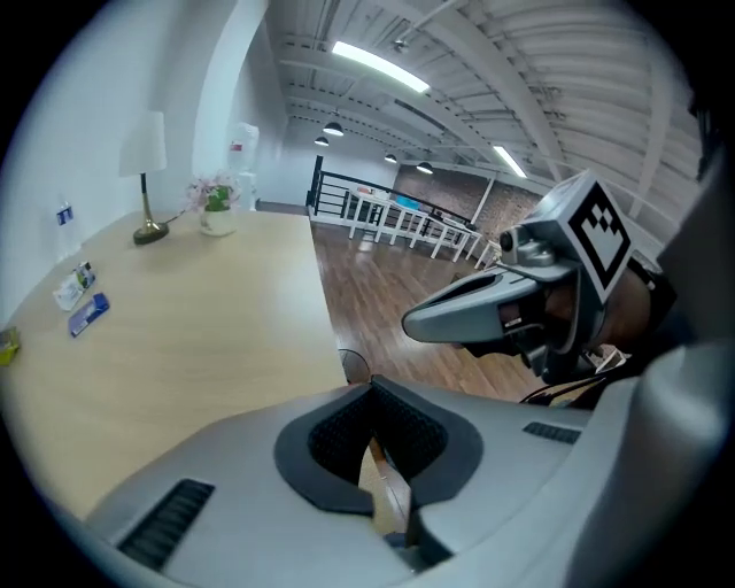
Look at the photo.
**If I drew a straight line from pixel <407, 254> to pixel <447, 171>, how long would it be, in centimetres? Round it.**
It's about 456 cm.

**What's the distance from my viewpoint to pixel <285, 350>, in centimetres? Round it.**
About 24 cm.

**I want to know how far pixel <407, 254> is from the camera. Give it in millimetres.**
About 3090 mm.

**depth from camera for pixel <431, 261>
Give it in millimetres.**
I'd say 3202 mm.

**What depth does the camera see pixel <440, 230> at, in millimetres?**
The depth is 4555 mm.

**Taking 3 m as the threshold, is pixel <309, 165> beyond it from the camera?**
yes

